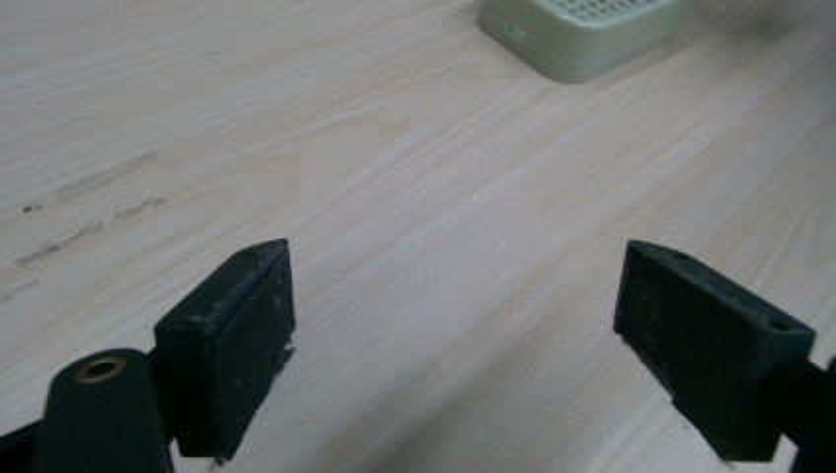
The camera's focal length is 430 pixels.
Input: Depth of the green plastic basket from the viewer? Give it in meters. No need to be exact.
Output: Roughly 0.22 metres.
